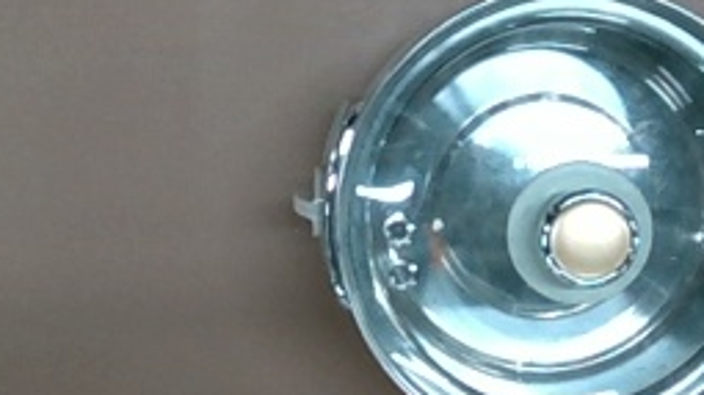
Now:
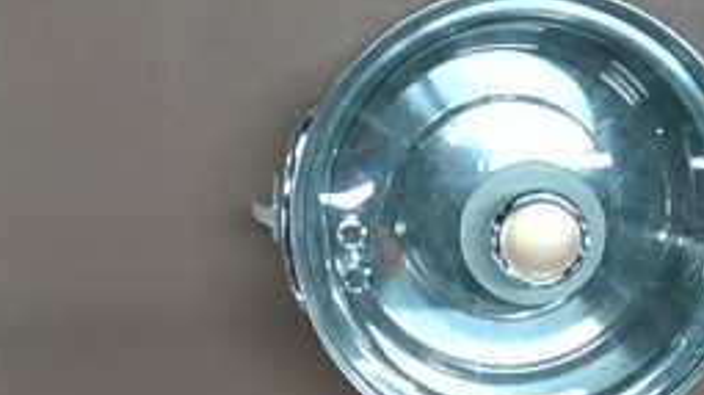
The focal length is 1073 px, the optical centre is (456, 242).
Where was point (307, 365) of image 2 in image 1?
[342, 361]
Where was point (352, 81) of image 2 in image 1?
[400, 77]
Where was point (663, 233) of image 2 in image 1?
[700, 234]
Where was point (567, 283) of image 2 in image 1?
[615, 283]
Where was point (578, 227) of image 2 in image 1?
[627, 228]
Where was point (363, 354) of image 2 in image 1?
[404, 352]
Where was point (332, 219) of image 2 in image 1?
[377, 215]
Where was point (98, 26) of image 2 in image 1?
[137, 16]
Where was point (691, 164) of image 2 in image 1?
out of view
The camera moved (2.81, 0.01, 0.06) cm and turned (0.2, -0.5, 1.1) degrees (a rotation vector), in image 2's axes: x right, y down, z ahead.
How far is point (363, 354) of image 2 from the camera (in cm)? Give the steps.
Same point in image 1: (404, 352)
Lens distortion: small
With the camera's turn undone = (404, 352) rotated by (-0.2, 0.5, -1.1) degrees = (416, 357)
Parallax in x = 416 - 363 = 53 px
Pixels from centre = 416 - 456 = -40 px
Depth = (focal length * move right - pixels from centre * move ahead) / parallax = (1073 * 2.81 - (-40) * 0.06) / 53 = (3015.13 - (-2.4)) / 53 = 3017.53 / 53 = 56.9 cm
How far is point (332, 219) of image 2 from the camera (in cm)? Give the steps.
Same point in image 1: (377, 215)
Lens distortion: small
With the camera's turn undone = (377, 215) rotated by (-0.2, 0.5, -1.1) degrees = (386, 220)
Parallax in x = 386 - 332 = 54 px
Pixels from centre = 386 - 456 = -70 px
Depth = (focal length * move right - pixels from centre * move ahead) / parallax = (1073 * 2.81 - (-70) * 0.06) / 54 = (3015.13 - (-4.2)) / 54 = 3019.33 / 54 = 55.9 cm
